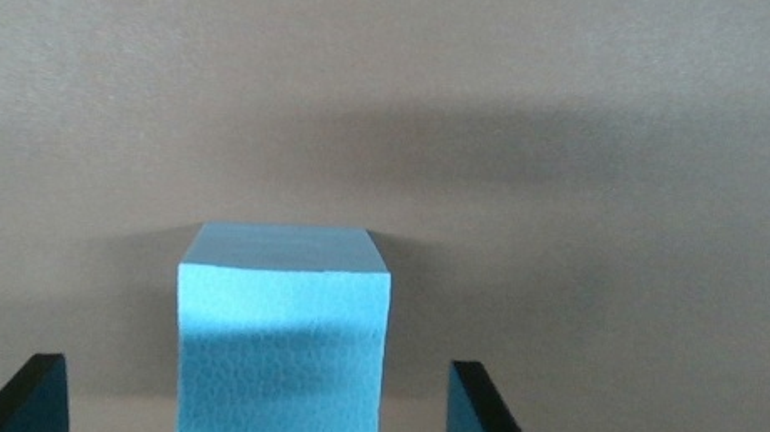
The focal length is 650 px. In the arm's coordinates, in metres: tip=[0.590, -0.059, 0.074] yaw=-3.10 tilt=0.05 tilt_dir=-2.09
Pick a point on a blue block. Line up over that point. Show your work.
Blue block: pixel (279, 346)
Where the gripper would land: (259, 384)
Error right in the image ~ 0.005 m
Error up in the image ~ 0.011 m
Image right, in the arm's axes = (cos(yaw), sin(yaw)) = (cos(-3.10), sin(-3.10)) = (-0.999, -0.042)
Image up, in the arm's axes = (-sin(yaw), cos(yaw)) = (0.042, -0.999)
Move = error right * image right + error up * image up = 0.005 * (-0.999, -0.042) + 0.011 * (0.042, -0.999) = (-0.005, -0.011) m
Target = tip + move = (0.590, -0.059) + (-0.005, -0.011) = (0.585, -0.070) m
Length of the move = sqrt((-0.005)**2 + (-0.011)**2) = 0.012 m
Already lined up (within 0.02 m)? 0.012 < 0.02, so yes
